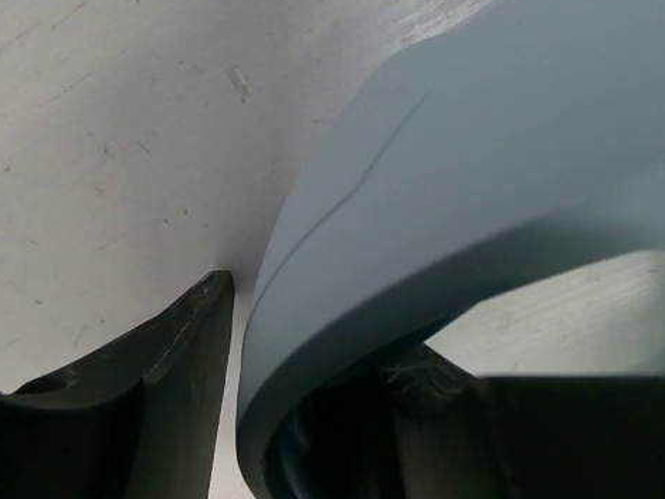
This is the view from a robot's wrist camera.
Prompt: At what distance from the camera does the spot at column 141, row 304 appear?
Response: 15.4 cm

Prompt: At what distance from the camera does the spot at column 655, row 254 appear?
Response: 14.5 cm

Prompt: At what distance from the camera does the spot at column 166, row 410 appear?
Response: 7.8 cm

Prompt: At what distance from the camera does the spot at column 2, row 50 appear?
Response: 11.2 cm

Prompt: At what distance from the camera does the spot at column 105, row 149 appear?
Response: 12.6 cm

